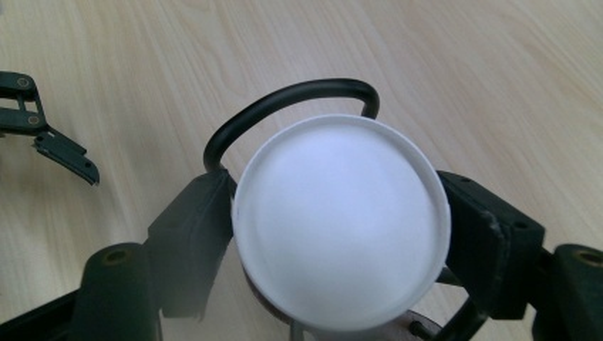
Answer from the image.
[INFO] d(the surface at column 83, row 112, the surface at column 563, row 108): 15.0 inches.
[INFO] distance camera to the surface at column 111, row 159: 9.2 inches.
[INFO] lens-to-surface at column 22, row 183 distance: 9.1 inches.
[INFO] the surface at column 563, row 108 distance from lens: 9.5 inches.
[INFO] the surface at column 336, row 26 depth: 10.5 inches.
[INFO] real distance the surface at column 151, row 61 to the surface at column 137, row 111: 1.8 inches.
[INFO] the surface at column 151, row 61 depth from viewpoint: 10.2 inches.
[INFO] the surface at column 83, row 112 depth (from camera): 9.7 inches.
